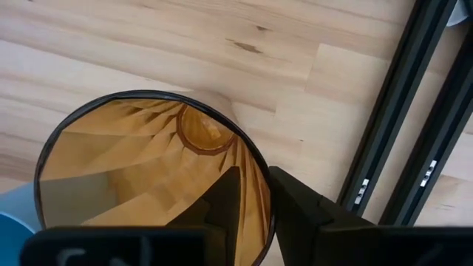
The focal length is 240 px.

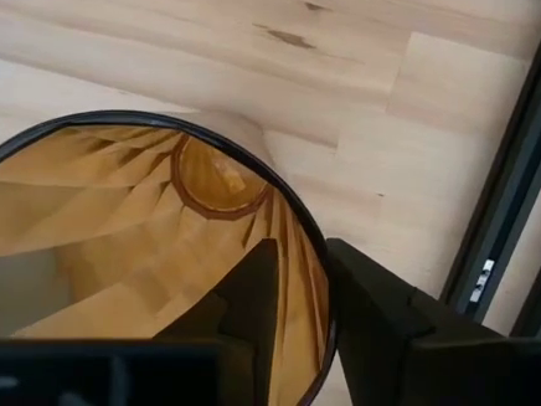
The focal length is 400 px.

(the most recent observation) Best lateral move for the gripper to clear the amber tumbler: right.
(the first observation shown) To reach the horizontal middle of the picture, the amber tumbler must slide right.
